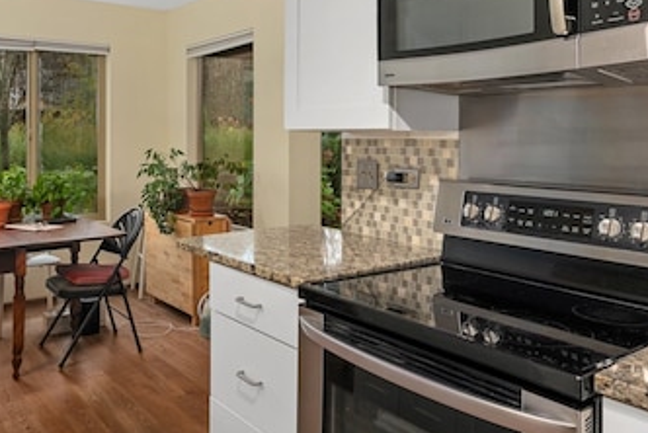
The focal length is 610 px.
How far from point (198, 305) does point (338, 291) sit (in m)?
2.74

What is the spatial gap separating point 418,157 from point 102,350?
8.12 ft

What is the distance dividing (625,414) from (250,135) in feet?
11.8

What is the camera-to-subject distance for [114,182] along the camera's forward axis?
15.9 feet

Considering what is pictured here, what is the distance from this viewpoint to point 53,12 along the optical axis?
14.3ft

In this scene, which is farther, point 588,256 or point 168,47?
point 168,47

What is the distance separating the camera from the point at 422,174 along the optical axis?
81.2 inches

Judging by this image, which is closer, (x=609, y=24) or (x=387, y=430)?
(x=609, y=24)

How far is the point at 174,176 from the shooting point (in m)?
4.41

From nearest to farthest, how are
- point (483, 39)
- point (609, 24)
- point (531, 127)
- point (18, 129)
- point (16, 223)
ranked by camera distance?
point (609, 24) < point (483, 39) < point (531, 127) < point (16, 223) < point (18, 129)

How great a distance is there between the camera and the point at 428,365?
129cm

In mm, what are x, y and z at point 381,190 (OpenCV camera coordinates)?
(203, -102, 2222)

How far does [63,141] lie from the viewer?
468 cm

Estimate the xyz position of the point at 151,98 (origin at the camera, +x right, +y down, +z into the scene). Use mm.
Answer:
(-1442, -988, 4946)

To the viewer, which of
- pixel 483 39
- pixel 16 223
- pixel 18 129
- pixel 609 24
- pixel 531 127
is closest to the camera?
pixel 609 24

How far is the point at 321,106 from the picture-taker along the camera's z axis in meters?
1.98

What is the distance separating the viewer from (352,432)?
1.54 m

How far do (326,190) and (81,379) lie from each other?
1.90 m

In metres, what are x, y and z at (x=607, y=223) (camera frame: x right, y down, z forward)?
(0.67, 0.01, 1.51)

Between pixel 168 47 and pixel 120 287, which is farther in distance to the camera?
pixel 168 47

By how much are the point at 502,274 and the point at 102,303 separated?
321 centimetres

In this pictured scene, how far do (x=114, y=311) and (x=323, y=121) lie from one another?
9.77 ft

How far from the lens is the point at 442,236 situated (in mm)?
1987
